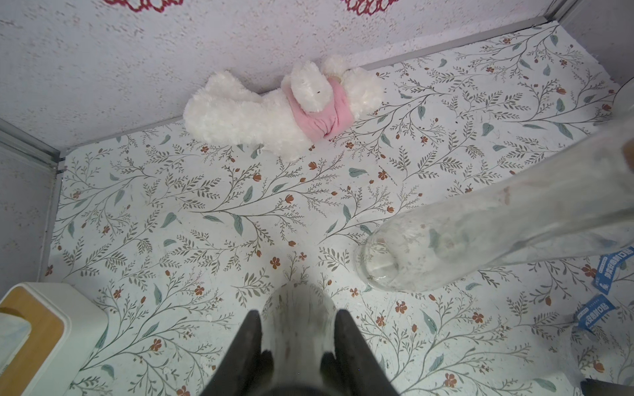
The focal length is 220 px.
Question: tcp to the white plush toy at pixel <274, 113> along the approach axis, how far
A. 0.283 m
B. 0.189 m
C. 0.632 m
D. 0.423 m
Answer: A

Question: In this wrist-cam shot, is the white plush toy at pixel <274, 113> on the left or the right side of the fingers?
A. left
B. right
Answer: A

